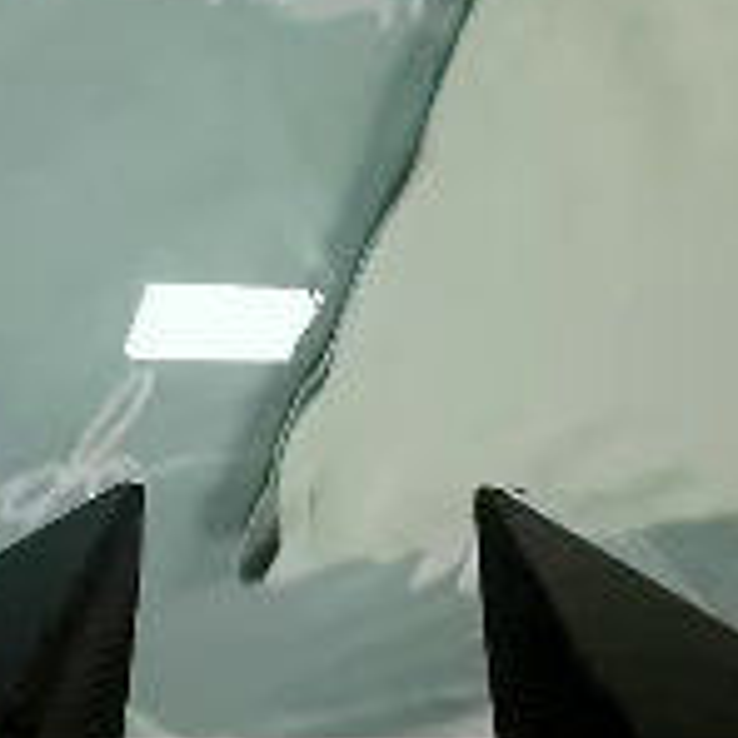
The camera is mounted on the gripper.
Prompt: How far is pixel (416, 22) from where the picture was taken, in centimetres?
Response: about 23.1 cm

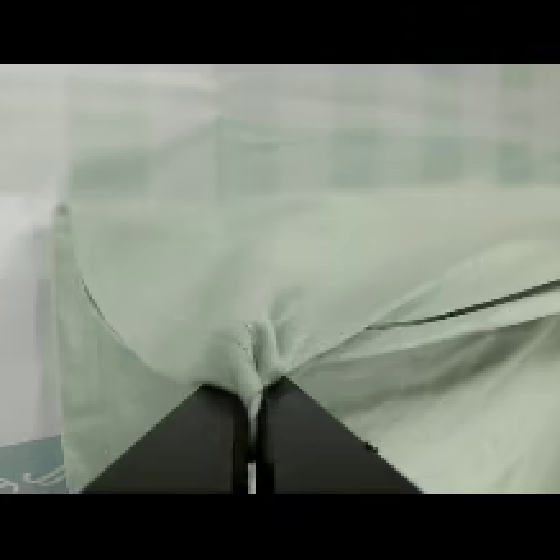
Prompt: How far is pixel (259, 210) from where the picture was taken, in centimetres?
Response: about 33.8 cm

